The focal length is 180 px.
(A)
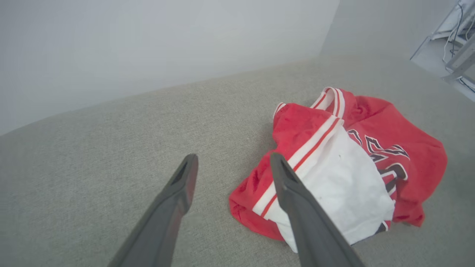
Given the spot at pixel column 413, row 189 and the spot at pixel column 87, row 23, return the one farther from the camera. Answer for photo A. The spot at pixel column 87, row 23 is further.
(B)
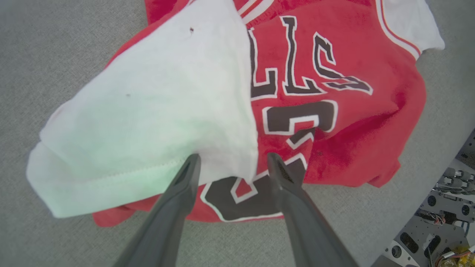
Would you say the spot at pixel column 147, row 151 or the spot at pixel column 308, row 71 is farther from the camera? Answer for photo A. The farther one is the spot at pixel column 308, row 71.
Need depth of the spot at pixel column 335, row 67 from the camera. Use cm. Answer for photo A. It's roughly 45.2 centimetres from the lens.
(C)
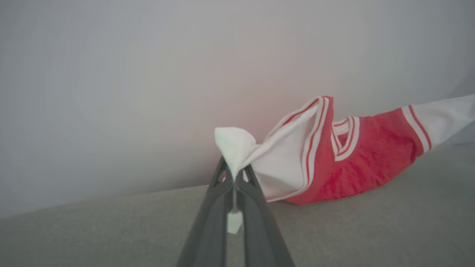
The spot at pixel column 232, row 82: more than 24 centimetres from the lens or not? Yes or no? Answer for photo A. Yes
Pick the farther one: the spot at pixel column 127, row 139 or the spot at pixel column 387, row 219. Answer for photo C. Farther: the spot at pixel column 127, row 139
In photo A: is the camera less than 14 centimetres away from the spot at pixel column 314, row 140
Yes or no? No
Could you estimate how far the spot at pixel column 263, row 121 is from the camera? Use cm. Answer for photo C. It's about 32.3 centimetres away.
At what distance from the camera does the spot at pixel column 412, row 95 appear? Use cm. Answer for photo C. It's about 37.2 centimetres away.
